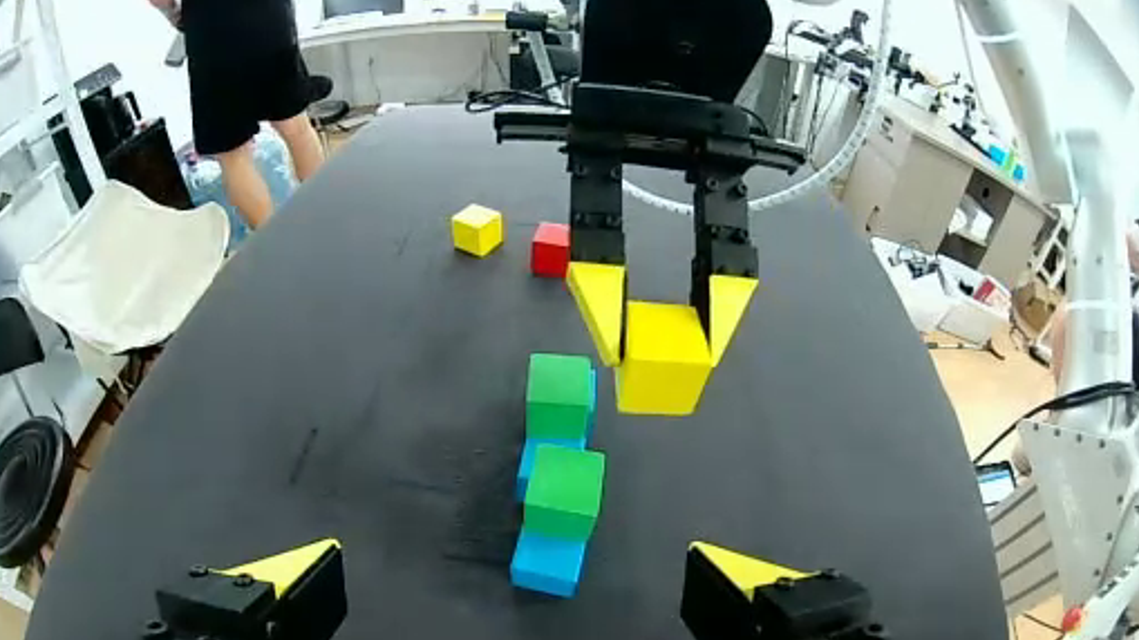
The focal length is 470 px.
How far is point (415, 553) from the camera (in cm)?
23.0
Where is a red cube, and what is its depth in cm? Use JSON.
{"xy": [551, 238], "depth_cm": 35.3}
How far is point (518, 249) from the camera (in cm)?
39.6
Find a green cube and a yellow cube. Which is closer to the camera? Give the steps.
Green cube: pixel (567, 480), depth ≈ 19.4 cm
Yellow cube: pixel (665, 368), depth ≈ 16.1 cm
Comparison: 16.1 < 19.4
Closer to the camera: yellow cube
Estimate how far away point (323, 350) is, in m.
0.323
